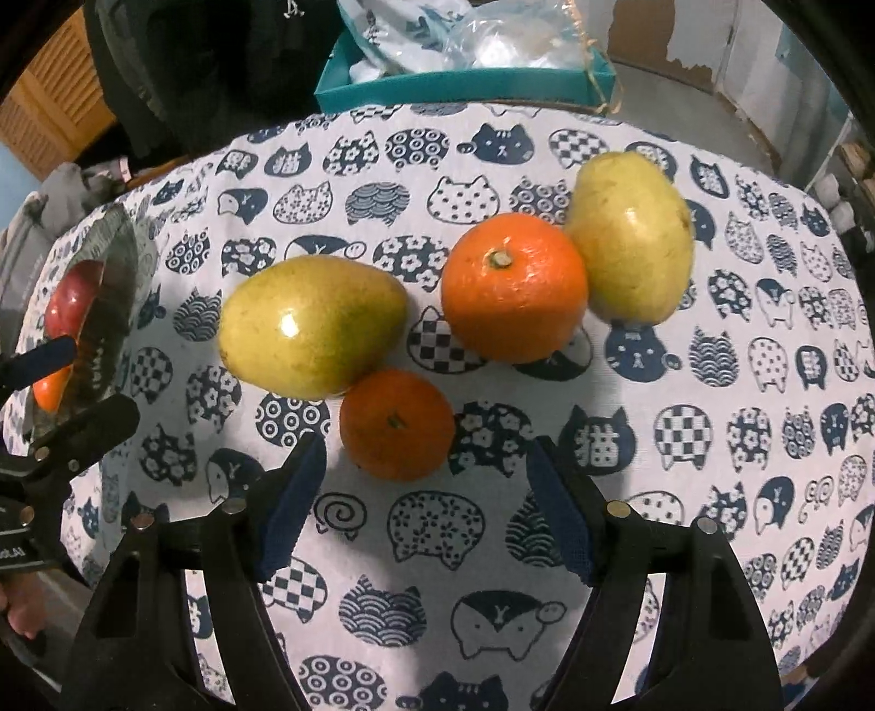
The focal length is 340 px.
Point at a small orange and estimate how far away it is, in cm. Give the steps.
Pixel: (396, 420)
Opposite edges: (339, 425), (454, 425)
Size in the image = 454 - 339 = 115 px
True size ≈ 4.3 cm
Depth = focal length * true size / size in the image = 340 * 4.3 / 115 = 12.7 cm
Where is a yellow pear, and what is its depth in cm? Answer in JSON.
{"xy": [630, 223], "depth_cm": 10.5}
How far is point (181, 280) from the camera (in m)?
0.180
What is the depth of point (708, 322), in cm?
14.2
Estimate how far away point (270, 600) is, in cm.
12.2
